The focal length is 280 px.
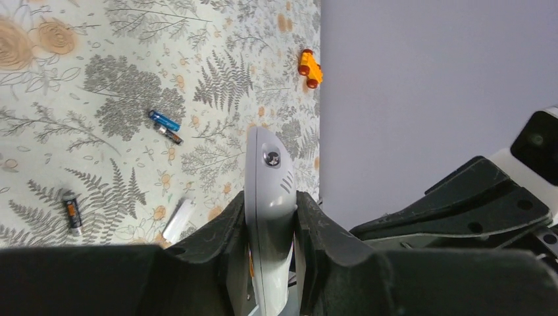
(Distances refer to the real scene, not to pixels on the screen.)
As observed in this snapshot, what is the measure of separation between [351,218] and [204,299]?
2.926 feet

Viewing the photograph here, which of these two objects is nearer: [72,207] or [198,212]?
[72,207]

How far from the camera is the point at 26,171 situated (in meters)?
0.236

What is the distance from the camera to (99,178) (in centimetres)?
29.0

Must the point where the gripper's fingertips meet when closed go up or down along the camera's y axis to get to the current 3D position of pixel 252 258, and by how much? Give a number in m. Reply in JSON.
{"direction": "down", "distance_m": 0.026}

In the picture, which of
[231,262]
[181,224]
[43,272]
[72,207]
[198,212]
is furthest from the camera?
[198,212]

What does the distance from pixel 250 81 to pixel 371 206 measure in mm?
556

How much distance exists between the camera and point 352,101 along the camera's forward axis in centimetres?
83.6

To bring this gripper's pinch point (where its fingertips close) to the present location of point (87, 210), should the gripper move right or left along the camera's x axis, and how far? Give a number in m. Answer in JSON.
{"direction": "left", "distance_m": 0.192}

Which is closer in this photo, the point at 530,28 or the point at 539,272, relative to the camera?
the point at 539,272

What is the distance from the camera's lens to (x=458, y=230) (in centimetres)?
17.4

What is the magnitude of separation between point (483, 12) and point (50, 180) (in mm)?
883

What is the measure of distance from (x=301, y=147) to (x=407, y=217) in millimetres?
583

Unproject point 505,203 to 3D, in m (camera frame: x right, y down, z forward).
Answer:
(0.144, 0.027, 0.179)

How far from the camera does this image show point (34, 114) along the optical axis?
23.8 cm

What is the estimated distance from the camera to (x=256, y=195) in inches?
4.24

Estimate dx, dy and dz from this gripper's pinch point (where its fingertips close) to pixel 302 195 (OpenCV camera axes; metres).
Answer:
(0.013, -0.002, -0.015)

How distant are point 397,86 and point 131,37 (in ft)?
2.221

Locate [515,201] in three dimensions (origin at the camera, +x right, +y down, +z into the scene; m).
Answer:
(0.150, 0.025, 0.178)

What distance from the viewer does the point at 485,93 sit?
686 mm

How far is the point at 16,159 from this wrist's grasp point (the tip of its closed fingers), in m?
0.230

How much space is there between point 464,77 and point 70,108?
31.75 inches

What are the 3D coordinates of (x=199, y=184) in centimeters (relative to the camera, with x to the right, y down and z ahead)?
(-12.1, 3.5, 42.1)

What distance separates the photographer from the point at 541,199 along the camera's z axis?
0.183 metres

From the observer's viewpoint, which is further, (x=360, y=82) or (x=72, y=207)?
(x=360, y=82)

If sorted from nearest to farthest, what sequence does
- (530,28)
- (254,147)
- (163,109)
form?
(254,147), (163,109), (530,28)

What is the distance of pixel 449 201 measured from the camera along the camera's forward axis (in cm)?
18.8
